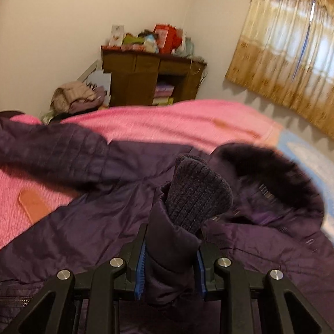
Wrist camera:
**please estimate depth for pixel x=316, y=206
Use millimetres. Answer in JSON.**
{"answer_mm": 209}

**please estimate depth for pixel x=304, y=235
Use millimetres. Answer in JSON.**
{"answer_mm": 187}

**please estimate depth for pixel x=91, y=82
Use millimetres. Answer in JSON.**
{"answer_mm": 1468}

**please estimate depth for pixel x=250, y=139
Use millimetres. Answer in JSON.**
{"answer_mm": 535}

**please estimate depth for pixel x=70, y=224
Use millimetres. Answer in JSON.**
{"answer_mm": 179}

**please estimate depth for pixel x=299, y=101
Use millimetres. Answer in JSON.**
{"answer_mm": 1283}

